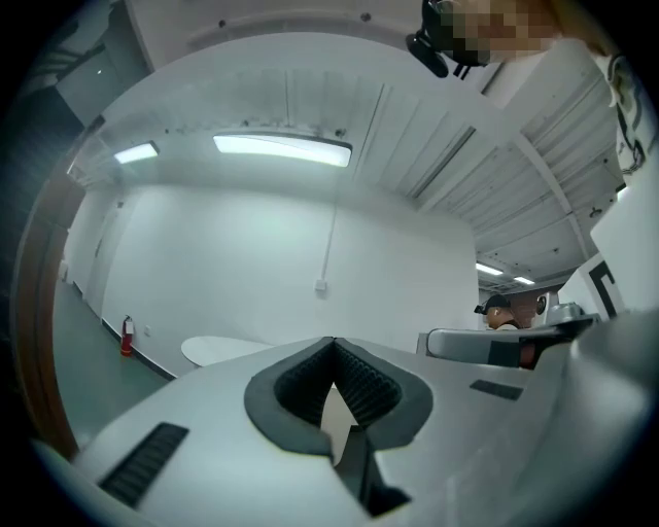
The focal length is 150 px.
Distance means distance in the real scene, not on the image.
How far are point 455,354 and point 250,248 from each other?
148.1 cm

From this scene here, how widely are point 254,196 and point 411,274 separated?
1800mm

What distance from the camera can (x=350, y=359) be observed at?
0.084 meters

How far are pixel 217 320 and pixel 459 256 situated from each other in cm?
270.7

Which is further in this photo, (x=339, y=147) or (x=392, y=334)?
(x=392, y=334)

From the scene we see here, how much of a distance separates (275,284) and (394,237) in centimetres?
126.0

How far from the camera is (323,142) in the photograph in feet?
3.145

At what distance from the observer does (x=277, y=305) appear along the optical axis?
121.7cm

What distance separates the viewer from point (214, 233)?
1.293 metres

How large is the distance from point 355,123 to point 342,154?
15.49 inches

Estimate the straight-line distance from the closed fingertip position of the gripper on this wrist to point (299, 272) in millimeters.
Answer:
1239

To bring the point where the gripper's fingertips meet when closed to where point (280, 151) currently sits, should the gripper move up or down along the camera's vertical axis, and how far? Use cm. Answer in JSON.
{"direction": "up", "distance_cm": 94.1}

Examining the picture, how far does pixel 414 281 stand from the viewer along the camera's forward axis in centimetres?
145.0

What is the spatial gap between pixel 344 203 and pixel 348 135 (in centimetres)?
66.4

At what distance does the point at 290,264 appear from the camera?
132.5 cm

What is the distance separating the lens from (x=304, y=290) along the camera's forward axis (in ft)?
4.206

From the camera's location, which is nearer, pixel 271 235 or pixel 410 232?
pixel 271 235

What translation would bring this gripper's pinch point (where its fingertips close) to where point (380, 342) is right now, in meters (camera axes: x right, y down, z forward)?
(0.426, 0.657, 1.136)

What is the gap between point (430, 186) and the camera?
59.49 inches

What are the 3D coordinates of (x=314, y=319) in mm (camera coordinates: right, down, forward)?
(-137, 477, 1229)

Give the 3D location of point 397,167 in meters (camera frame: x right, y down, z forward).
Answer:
(0.704, -1.001, 1.418)

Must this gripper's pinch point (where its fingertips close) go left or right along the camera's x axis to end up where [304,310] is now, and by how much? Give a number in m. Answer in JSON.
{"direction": "left", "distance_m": 0.230}

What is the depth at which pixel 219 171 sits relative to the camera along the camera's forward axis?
1.491m

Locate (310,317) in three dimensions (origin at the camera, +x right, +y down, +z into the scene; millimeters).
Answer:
(-171, 460, 1230)

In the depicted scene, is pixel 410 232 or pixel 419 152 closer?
pixel 419 152
